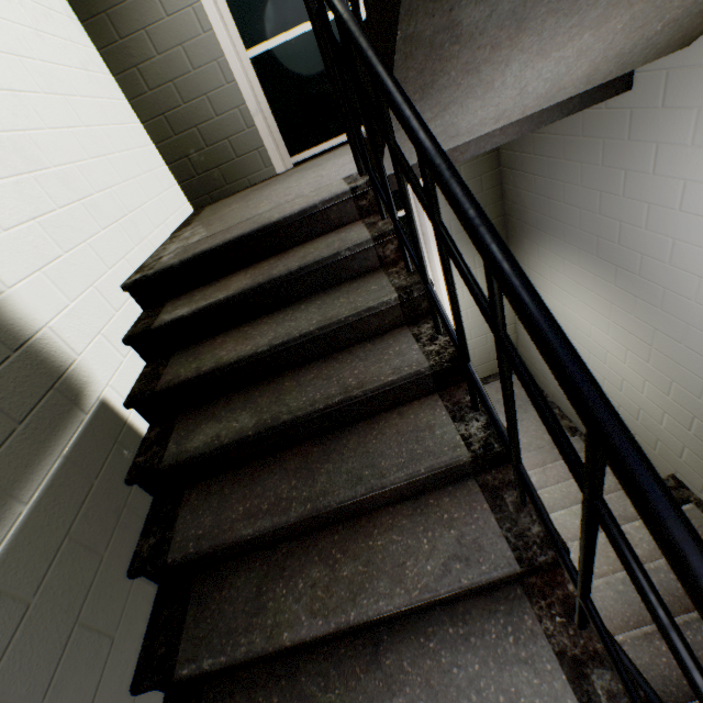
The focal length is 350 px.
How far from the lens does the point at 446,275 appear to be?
100 cm

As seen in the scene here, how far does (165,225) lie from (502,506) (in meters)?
2.88

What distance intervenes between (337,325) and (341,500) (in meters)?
0.71

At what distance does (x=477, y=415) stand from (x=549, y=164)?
2.58 metres

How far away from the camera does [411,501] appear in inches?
52.7

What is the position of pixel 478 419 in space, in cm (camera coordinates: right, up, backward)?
(47, -25, -131)

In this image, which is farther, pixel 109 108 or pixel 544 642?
pixel 109 108

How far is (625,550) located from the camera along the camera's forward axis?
1.91 feet

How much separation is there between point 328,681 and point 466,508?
72 cm

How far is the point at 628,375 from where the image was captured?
287 centimetres

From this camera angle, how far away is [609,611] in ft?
6.80

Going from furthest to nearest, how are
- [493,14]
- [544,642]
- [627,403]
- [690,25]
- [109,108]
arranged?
[627,403] > [109,108] > [690,25] > [544,642] > [493,14]

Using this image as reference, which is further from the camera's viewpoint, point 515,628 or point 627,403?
point 627,403

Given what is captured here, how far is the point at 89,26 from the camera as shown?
103 inches

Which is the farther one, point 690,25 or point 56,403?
point 690,25

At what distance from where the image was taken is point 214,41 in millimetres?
2762

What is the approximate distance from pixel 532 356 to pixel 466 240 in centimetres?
181

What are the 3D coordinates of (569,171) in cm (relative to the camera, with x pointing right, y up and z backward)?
(165, 136, -265)

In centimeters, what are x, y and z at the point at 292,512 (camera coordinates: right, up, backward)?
(-21, -58, -128)

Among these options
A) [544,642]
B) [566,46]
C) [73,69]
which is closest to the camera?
[544,642]

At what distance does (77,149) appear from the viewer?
2.00m

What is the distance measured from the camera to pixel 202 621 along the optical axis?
127 centimetres

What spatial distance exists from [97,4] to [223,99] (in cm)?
96
